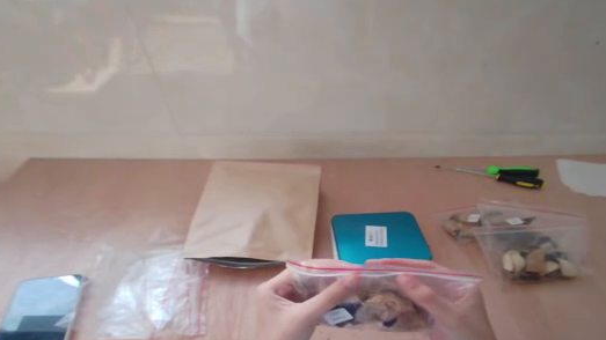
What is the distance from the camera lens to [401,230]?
1.711 feet

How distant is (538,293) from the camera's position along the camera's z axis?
0.438 m

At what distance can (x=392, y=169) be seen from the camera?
2.330 ft

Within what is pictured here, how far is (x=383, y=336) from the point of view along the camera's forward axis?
15.30 inches

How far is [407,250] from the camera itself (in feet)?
1.577

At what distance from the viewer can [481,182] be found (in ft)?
2.168

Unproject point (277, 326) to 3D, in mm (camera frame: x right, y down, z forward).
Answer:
(-20, 155, 252)

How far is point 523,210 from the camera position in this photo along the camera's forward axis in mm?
526

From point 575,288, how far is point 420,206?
0.268 meters

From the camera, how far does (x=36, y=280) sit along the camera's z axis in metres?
0.474

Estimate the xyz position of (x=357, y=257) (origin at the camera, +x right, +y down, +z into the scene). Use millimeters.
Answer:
(73, 156, 476)

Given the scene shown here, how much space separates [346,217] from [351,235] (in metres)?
0.046

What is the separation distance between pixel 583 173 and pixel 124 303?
0.827 metres

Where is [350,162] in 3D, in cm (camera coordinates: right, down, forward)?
(9.4, -1.6, 74.2)

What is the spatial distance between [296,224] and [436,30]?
16.00 inches

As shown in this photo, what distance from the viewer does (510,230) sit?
0.506 meters
